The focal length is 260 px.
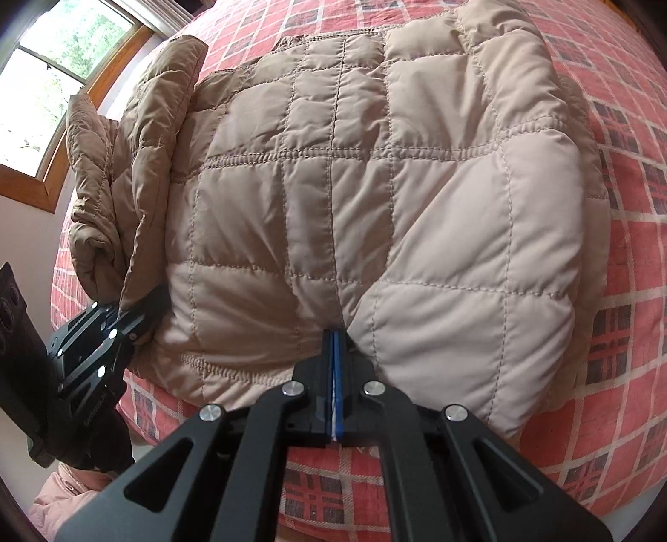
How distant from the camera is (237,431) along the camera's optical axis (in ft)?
0.209

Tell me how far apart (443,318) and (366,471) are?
0.130 m

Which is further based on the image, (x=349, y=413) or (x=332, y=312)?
(x=332, y=312)

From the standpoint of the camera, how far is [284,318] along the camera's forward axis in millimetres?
136

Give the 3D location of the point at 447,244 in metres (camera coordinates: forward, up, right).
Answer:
(0.101, 0.011, 0.047)

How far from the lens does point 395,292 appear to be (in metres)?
0.111

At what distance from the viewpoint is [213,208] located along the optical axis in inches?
5.35

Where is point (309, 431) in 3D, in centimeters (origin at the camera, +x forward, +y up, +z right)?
(6.5, -4.6, -0.7)

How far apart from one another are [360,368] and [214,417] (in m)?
0.058

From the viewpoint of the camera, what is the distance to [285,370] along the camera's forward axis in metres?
0.140

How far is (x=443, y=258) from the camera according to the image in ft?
0.334

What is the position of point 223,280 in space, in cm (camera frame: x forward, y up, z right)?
(13.8, -0.5, -6.2)

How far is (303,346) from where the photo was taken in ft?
0.446

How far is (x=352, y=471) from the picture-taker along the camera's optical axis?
0.476ft

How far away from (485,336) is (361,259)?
64 millimetres

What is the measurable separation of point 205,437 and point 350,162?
12.3 centimetres

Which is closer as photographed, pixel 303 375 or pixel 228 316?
pixel 303 375

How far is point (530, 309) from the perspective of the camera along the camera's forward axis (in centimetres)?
7.8

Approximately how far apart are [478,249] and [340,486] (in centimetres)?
18.3

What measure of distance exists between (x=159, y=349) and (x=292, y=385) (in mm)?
155

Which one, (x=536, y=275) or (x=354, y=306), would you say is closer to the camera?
(x=536, y=275)
